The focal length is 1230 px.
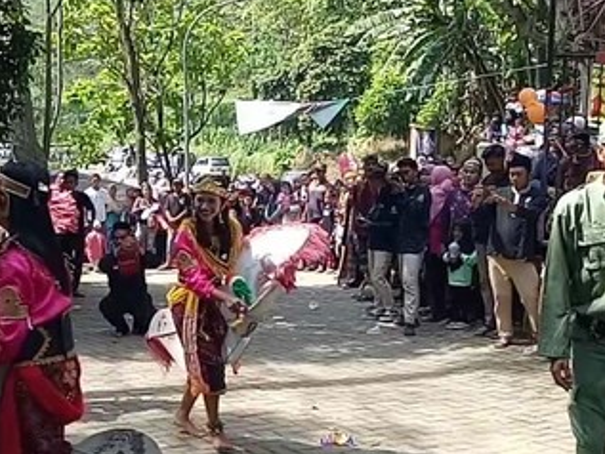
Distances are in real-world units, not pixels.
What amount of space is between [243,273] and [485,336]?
457 centimetres

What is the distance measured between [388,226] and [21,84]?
14.9 ft

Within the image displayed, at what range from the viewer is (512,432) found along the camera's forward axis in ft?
24.9

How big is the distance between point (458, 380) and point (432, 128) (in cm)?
1739

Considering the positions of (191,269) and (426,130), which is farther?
(426,130)

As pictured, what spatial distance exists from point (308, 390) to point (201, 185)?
238 centimetres

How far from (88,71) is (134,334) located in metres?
34.6

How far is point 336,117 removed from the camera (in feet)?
114

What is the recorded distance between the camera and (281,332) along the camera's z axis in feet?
38.6

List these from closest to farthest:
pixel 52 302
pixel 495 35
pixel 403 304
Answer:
pixel 52 302 < pixel 403 304 < pixel 495 35

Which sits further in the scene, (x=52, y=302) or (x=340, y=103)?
(x=340, y=103)

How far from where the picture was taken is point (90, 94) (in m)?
33.1

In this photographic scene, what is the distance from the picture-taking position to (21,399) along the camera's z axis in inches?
178

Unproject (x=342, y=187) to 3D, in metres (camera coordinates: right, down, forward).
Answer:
(0.61, -0.60, 18.89)

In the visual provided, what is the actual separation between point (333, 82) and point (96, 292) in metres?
22.6

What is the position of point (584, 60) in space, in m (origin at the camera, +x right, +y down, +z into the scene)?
(2.86, -1.70, 12.73)

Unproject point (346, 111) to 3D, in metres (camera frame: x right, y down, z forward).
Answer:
(1.25, -3.30, 35.36)

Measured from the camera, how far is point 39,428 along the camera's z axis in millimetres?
4517

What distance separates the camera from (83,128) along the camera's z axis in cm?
3496

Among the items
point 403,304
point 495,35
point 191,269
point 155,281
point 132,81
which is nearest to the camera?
point 191,269

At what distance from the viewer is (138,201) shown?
20.6 meters

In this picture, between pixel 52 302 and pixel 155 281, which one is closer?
pixel 52 302

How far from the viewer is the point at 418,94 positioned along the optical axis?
92.5ft
